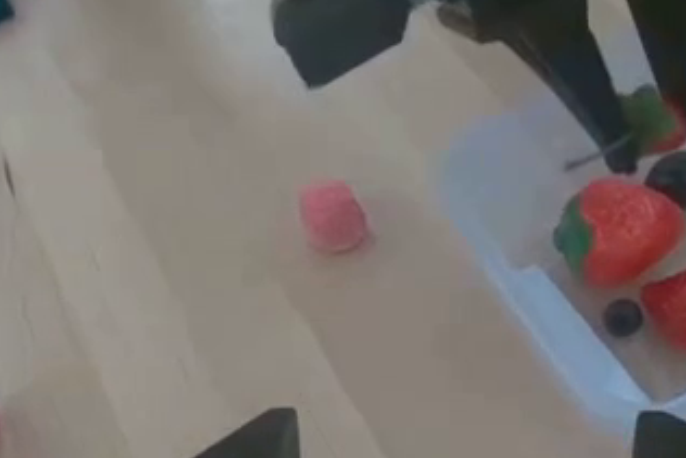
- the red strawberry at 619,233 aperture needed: 44 millimetres
